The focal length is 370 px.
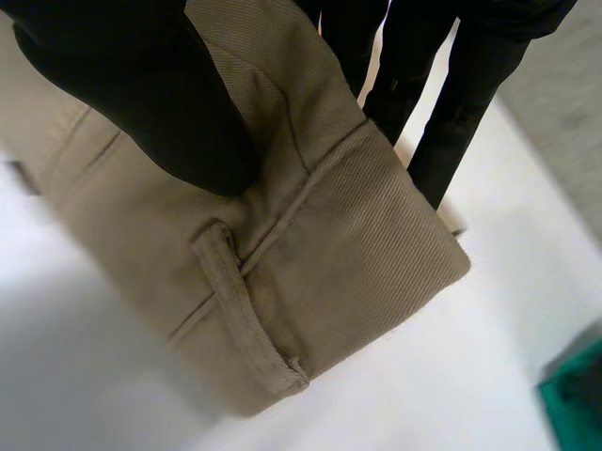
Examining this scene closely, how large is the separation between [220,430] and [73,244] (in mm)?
111

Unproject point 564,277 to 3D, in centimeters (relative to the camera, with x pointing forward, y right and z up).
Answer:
(45.1, 32.8, -6.8)

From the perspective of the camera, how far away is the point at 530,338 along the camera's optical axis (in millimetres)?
344

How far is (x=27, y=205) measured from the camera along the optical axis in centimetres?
17.0

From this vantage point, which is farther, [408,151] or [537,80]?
[537,80]

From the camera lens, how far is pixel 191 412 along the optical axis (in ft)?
0.554

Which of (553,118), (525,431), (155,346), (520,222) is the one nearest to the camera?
(155,346)

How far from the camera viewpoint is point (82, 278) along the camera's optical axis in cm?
16.9

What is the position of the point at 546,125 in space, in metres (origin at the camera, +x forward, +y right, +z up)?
(0.597, 0.405, 0.158)

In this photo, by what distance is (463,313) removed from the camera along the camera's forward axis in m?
0.308

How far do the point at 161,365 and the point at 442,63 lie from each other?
0.567 meters

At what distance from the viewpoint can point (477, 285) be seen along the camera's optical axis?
33.7 centimetres

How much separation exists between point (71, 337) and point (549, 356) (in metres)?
0.395

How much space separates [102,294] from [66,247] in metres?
0.028

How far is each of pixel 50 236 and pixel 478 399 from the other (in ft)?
0.974

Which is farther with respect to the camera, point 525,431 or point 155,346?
point 525,431

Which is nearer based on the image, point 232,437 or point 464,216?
point 232,437

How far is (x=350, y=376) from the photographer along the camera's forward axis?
22.4 cm

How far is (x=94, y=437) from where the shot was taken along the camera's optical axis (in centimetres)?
14.7

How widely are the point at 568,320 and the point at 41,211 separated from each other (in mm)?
489

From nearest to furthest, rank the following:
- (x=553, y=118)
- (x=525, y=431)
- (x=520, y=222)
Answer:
1. (x=525, y=431)
2. (x=520, y=222)
3. (x=553, y=118)

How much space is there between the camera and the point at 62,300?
16.1 centimetres

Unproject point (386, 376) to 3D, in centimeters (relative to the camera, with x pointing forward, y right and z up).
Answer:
(23.7, 5.7, -9.9)
